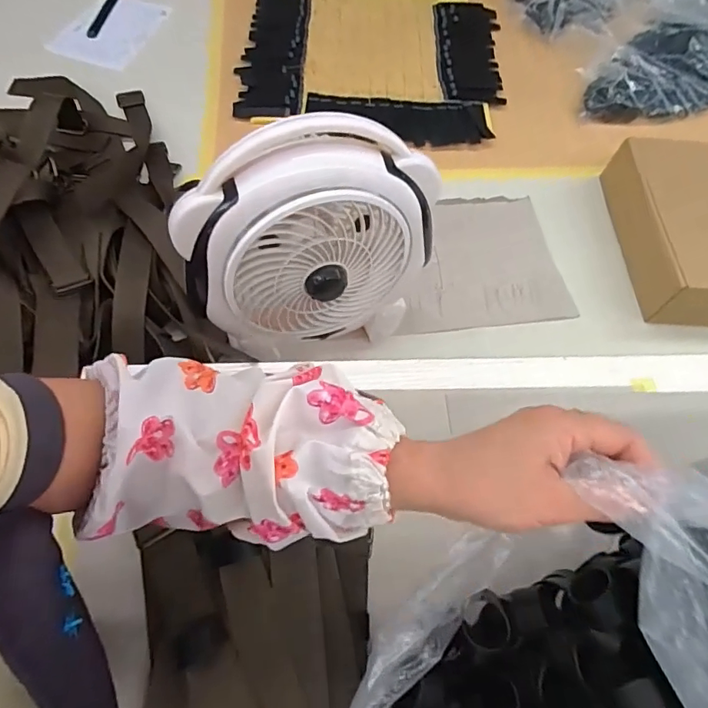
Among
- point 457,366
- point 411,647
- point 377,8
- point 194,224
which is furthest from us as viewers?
point 377,8

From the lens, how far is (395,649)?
0.296 metres

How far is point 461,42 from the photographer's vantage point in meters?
0.892

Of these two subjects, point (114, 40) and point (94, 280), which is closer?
point (94, 280)

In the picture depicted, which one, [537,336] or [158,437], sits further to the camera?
[537,336]

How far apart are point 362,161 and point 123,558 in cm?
38.8

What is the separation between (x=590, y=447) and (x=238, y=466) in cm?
18.2

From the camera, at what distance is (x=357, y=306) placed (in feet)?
1.737

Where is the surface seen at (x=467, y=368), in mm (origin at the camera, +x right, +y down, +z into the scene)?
(114, 12, 508)

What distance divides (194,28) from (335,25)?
0.263 m

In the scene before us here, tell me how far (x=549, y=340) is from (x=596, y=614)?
387 millimetres

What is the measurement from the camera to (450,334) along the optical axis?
2.033 ft

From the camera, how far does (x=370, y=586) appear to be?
0.411 m

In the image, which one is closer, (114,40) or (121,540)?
(121,540)

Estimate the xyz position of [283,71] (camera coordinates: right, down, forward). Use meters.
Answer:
(-0.122, -0.485, 0.802)

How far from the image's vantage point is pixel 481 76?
2.755 feet

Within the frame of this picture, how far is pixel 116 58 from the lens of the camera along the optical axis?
2.643ft

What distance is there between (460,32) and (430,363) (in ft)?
2.446

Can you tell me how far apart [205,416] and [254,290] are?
0.698 feet

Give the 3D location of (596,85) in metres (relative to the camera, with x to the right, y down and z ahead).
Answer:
(0.413, -0.460, 0.821)

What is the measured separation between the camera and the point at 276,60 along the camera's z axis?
2.656ft

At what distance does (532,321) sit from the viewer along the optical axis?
0.642 m

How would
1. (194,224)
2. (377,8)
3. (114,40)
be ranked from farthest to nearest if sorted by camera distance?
(377,8) → (114,40) → (194,224)
